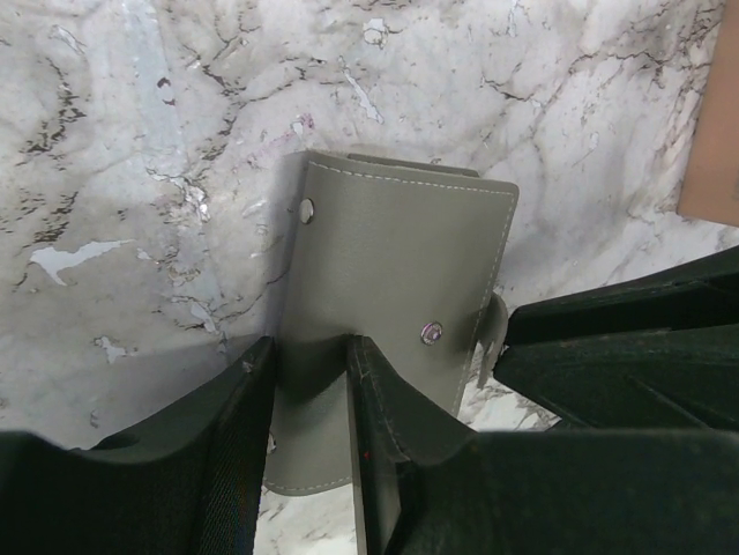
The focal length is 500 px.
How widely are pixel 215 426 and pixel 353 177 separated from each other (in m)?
0.071

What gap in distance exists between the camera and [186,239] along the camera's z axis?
123 mm

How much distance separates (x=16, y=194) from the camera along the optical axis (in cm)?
9.7

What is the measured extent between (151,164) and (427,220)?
7.5 cm

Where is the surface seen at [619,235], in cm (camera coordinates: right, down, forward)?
(13.0, -2.2, 27.1)

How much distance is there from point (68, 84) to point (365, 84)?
0.076m

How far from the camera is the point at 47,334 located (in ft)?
0.357

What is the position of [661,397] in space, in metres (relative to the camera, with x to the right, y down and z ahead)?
(0.079, 0.033, 0.141)

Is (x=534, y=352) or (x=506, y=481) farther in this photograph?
(x=534, y=352)

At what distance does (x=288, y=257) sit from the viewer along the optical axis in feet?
0.472

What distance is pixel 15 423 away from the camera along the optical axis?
0.110 metres

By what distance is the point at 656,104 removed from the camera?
249 millimetres

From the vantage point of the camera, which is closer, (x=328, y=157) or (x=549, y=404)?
(x=328, y=157)

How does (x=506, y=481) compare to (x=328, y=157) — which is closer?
(x=506, y=481)

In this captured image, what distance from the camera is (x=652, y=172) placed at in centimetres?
27.1

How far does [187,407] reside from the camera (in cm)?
8.7

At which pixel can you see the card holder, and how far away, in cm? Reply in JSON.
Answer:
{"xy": [395, 254], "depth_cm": 14.4}

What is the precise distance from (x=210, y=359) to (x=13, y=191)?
65 mm
